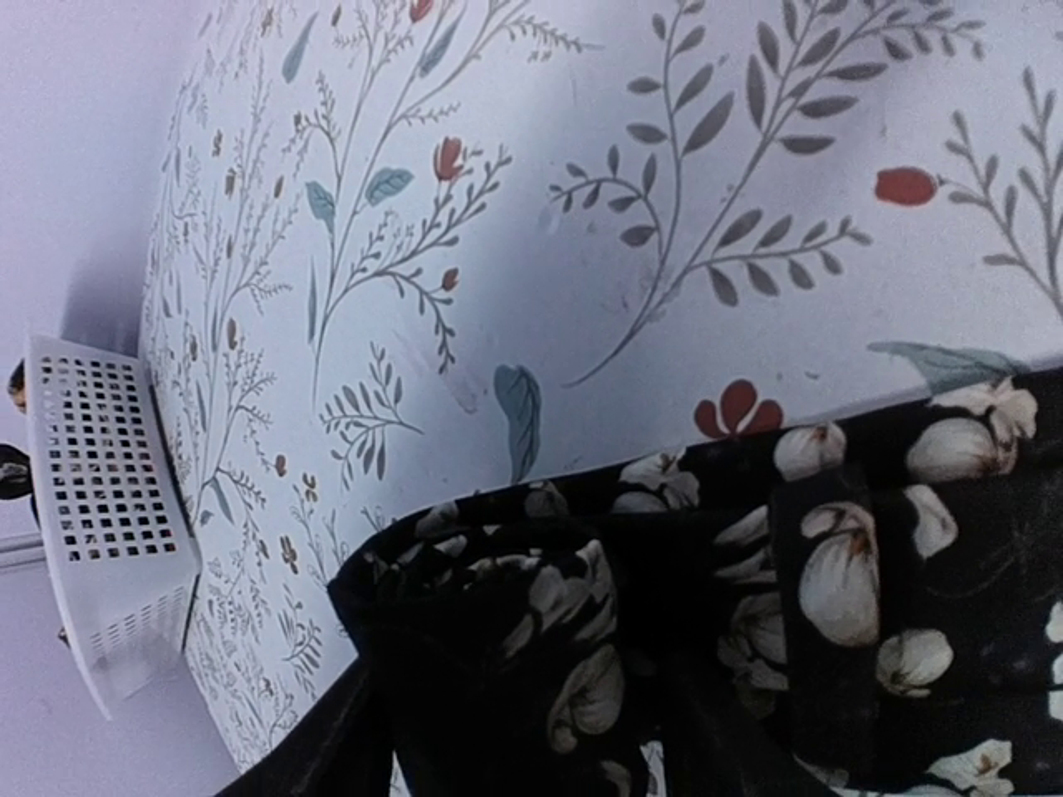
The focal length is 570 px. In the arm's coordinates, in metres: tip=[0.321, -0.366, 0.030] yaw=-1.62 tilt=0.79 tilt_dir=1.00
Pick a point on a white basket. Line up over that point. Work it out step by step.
White basket: pixel (120, 548)
Spot straight below the gripper: (528, 676)
Offset right in the image ≈ -0.312 m
Offset up in the image ≈ -0.060 m (as if seen from straight overhead; perspective puts the point's pixel above the landing spot)
Image right, in the arm's axes = (cos(yaw), sin(yaw)) = (cos(-1.62), sin(-1.62)) = (-0.049, -0.999)
Image up, in the arm's axes = (-sin(yaw), cos(yaw)) = (0.999, -0.049)
Move = offset right × image right + offset up × image up = -0.312 × (-0.049, -0.999) + (-0.060) × (0.999, -0.049) = (-0.045, 0.315) m
New position = tip + move = (0.321, -0.366) + (-0.045, 0.315) = (0.276, -0.051) m
Length of the move = √((-0.045)² + 0.315²) = 0.318 m
Lined up before moving (within 0.02 m)? 0.318 ≥ 0.02, so no
